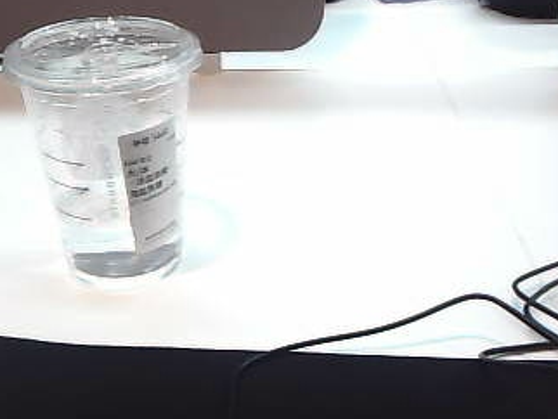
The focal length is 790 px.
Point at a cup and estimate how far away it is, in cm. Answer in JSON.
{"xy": [104, 80], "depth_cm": 35.4}
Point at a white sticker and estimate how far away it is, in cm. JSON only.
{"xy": [146, 149], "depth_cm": 37.9}
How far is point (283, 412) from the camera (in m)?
0.323
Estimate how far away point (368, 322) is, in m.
0.385
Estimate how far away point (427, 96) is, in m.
0.651
